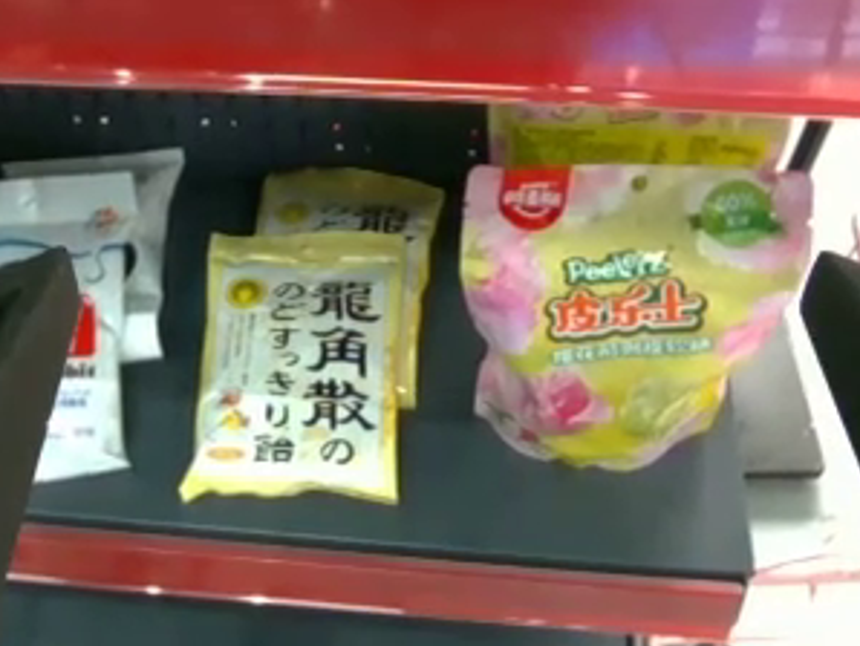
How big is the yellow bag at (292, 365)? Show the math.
True span ≈ 17.5 cm
Edge pixels: (288, 495), (297, 235)
Apparent span = √((297 - 288)² + (495 - 235)²) = 260 px
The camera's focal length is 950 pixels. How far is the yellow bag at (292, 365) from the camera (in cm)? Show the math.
Distance from the camera = focal length · true span / apparent span = 950 · 17.5 / 260 = 63.9 cm
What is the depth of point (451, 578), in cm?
57.0
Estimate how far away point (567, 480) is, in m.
0.597
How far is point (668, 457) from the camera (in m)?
0.610
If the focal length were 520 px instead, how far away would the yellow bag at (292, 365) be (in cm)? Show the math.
Distance from the camera = focal length · true span / apparent span = 520 · 17.5 / 260 = 35.0 cm
